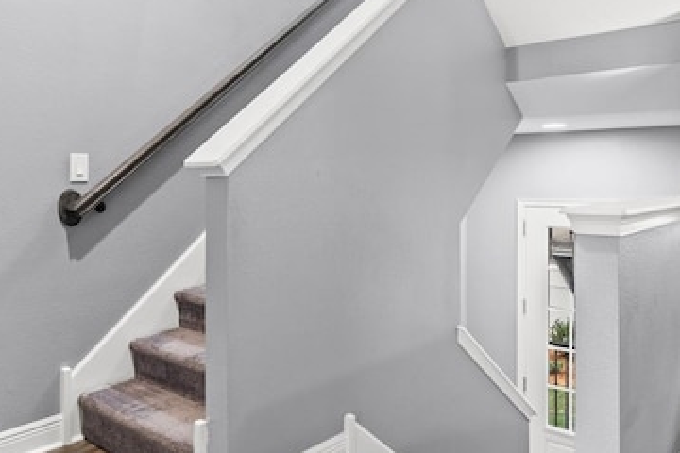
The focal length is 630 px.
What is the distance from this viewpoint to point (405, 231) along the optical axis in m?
2.62

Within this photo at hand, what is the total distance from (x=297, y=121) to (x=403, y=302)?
948mm

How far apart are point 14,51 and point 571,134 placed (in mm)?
3630

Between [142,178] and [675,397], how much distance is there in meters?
2.25

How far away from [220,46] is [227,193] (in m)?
1.44

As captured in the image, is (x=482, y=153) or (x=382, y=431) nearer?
(x=382, y=431)

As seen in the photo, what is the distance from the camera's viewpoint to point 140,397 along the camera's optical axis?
8.20ft

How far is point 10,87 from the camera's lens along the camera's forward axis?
226cm

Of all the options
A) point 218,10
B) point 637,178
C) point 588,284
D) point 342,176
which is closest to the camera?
point 588,284

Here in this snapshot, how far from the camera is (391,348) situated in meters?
2.57

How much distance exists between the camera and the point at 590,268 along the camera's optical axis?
1793mm

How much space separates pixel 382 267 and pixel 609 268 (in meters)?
0.95

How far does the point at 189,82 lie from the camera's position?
2.90 meters

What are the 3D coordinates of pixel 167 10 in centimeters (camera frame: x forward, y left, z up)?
(279, 79, 99)

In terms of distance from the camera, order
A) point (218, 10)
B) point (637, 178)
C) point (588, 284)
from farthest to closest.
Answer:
point (637, 178), point (218, 10), point (588, 284)

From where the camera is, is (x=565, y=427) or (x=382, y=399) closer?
(x=382, y=399)

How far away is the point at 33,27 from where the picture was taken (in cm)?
231

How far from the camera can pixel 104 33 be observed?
8.35 feet

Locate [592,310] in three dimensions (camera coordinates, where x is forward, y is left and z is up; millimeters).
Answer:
(1808, -713, -234)

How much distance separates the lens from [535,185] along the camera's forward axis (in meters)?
4.68

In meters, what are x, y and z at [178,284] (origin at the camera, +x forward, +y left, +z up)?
(2.91, 0.74, -0.26)

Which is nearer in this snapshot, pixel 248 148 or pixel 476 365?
pixel 248 148

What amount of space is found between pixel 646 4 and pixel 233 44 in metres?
1.97
